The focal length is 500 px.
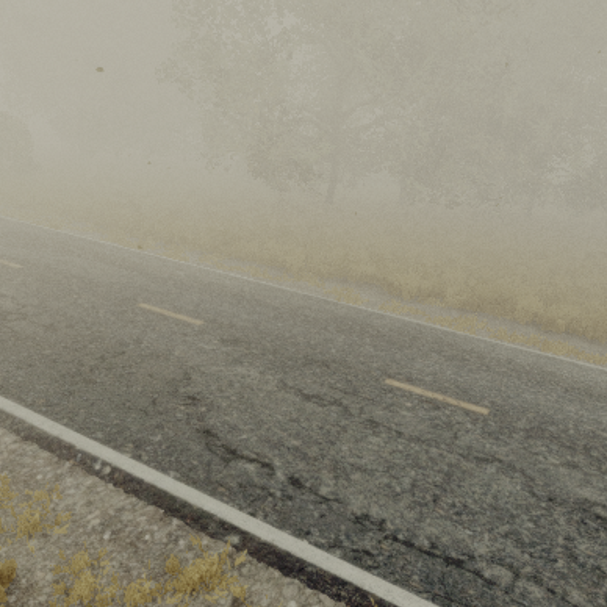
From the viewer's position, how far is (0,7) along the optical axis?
2971 centimetres

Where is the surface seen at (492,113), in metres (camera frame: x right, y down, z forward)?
(8.72, -8.58, 25.11)

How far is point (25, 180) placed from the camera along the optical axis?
25453mm

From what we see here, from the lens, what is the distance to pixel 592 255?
2060cm

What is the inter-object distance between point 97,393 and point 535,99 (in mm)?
29329

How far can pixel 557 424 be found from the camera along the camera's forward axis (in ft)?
22.2

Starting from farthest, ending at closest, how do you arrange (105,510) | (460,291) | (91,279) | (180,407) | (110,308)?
(460,291) > (91,279) > (110,308) > (180,407) > (105,510)

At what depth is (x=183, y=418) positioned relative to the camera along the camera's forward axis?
597 centimetres

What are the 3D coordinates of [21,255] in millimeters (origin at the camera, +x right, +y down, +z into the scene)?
(-6703, -1056, 11960)

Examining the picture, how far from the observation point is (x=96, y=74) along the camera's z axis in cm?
3403

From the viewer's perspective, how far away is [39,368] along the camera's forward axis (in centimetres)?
681

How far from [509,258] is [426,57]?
28.9 feet

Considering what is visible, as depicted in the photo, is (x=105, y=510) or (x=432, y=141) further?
(x=432, y=141)

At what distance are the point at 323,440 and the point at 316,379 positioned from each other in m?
1.58

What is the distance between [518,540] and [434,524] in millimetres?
791

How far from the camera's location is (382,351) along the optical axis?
869 centimetres

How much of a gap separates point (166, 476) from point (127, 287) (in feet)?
21.0

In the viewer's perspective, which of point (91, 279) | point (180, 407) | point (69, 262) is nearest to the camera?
point (180, 407)

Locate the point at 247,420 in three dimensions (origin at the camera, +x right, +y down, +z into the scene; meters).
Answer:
(-0.70, 1.48, 6.07)

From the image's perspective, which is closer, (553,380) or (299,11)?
(553,380)

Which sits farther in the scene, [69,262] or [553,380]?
[69,262]
